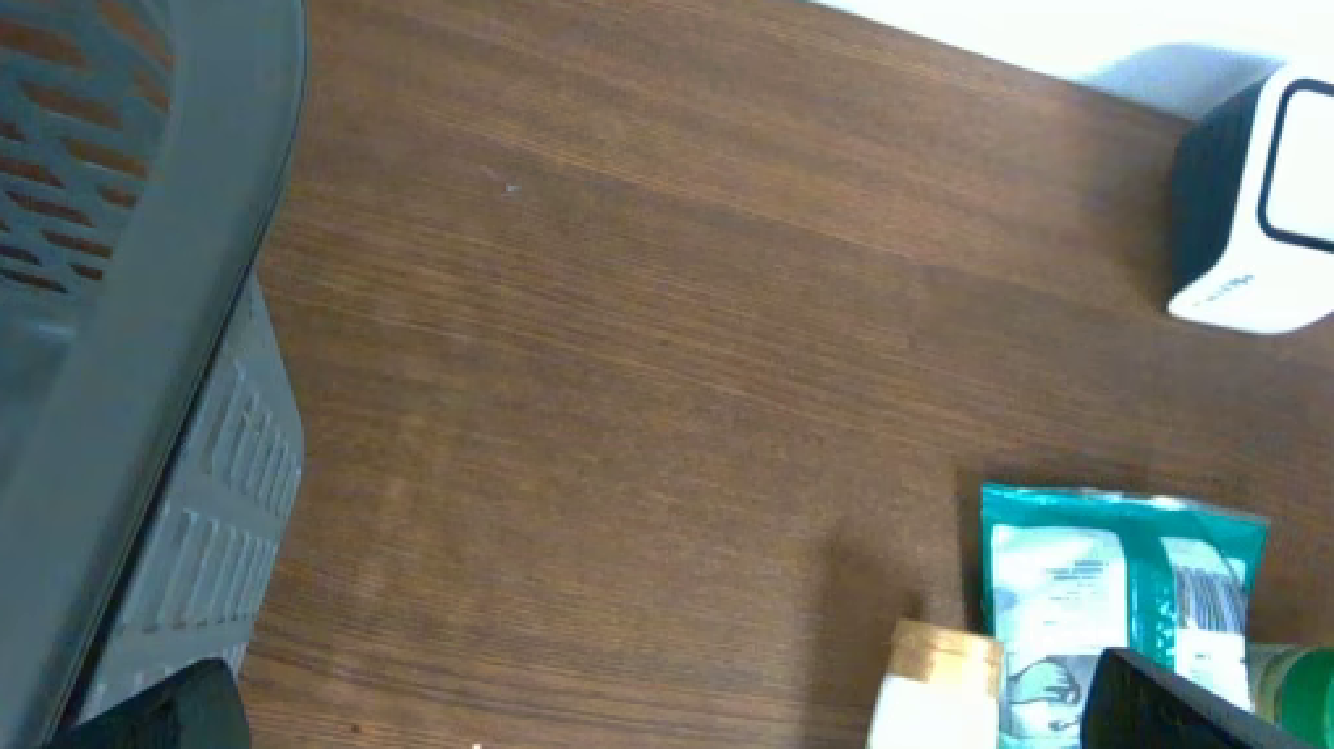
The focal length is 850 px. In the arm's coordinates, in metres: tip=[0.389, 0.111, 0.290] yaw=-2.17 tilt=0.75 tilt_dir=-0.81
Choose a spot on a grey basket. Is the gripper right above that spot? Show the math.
Grey basket: at (72, 61)
Spot straight below the gripper: (541, 659)
Gap right in the image ~ -0.132 m
Gap up in the image ~ 0.145 m
Image right, in the arm's axes = (cos(yaw), sin(yaw)) = (cos(-2.17), sin(-2.17)) = (-0.564, -0.826)
Image up, in the arm's axes = (-sin(yaw), cos(yaw)) = (0.826, -0.564)
Move = gap right * image right + gap up * image up = -0.132 * (-0.564, -0.826) + 0.145 * (0.826, -0.564) = (0.194, 0.027) m
Target = tip + move = (0.389, 0.111) + (0.194, 0.027) = (0.583, 0.138) m
Length of the move = sqrt(0.194**2 + 0.027**2) = 0.196 m
Lined up (within 0.02 m)? 0.196 >= 0.02, so no
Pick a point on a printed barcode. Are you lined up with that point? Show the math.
Printed barcode: at (1206, 593)
Spot straight below the gripper: (541, 659)
Gap right in the image ~ 0.312 m
Gap up in the image ~ 0.031 m
Image right, in the arm's axes = (cos(yaw), sin(yaw)) = (cos(-2.17), sin(-2.17)) = (-0.564, -0.826)
Image up, in the arm's axes = (-sin(yaw), cos(yaw)) = (0.826, -0.564)
Move = gap right * image right + gap up * image up = 0.312 * (-0.564, -0.826) + 0.031 * (0.826, -0.564) = (-0.150, -0.275) m
Target = tip + move = (0.389, 0.111) + (-0.150, -0.275) = (0.239, -0.164) m
Length of the move = sqrt((-0.150)**2 + (-0.275)**2) = 0.313 m
Lined up (within 0.02 m)? 0.313 >= 0.02, so no
